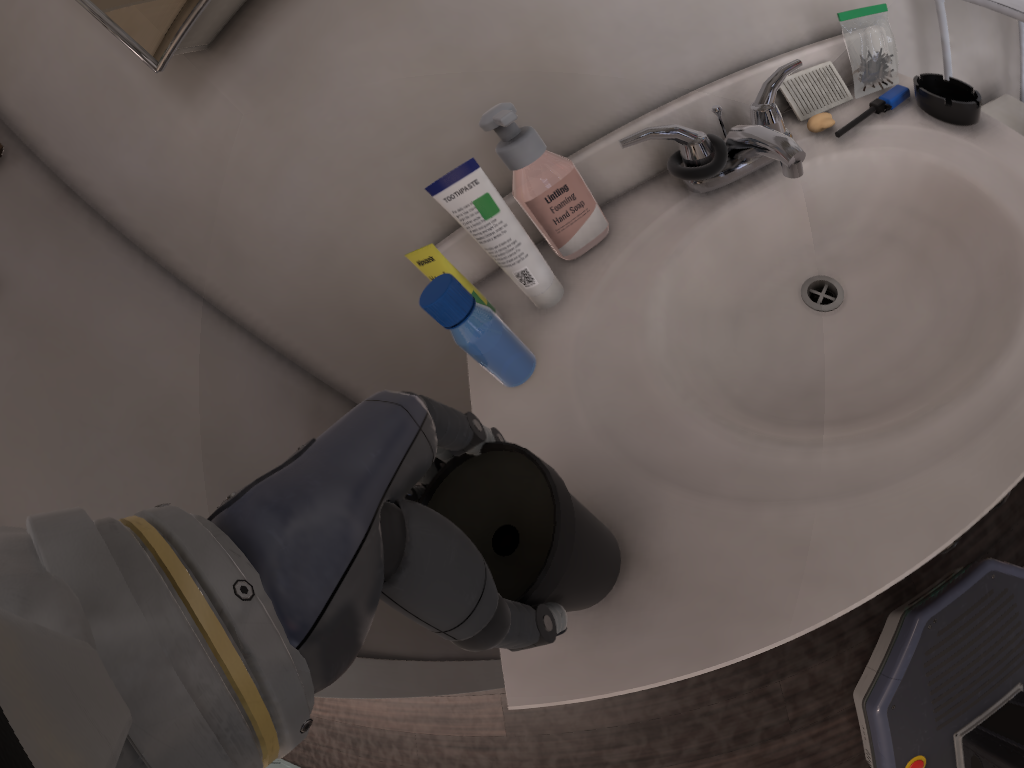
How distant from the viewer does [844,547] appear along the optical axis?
0.16 meters

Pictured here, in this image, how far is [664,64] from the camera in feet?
1.10

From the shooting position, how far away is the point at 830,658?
1.875ft

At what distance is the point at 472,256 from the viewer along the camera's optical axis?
0.49 meters

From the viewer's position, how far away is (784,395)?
30.5 cm

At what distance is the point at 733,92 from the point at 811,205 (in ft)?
0.55

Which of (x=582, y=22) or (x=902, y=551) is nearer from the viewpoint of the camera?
(x=902, y=551)

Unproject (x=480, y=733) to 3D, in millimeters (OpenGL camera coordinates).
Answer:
(-102, -1127, -935)

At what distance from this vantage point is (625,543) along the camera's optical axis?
0.25m

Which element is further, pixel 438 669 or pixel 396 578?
pixel 438 669

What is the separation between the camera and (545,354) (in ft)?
1.26

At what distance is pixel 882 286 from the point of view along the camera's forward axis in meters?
0.29

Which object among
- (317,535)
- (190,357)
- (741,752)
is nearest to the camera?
(317,535)

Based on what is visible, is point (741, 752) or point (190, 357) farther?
point (741, 752)

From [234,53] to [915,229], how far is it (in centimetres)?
78.1

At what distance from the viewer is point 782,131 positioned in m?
0.31

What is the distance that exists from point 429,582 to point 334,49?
0.48m

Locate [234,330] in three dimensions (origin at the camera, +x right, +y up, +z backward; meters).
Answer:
(-0.430, 0.083, -0.511)

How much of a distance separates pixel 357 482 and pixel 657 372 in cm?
27.2

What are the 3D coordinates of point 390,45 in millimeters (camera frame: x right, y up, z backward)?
(-127, 353, -296)

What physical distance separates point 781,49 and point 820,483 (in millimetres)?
536

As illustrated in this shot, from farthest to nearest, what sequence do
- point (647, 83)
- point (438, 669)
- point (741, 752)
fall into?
point (741, 752)
point (438, 669)
point (647, 83)

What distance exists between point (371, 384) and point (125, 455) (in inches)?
16.87
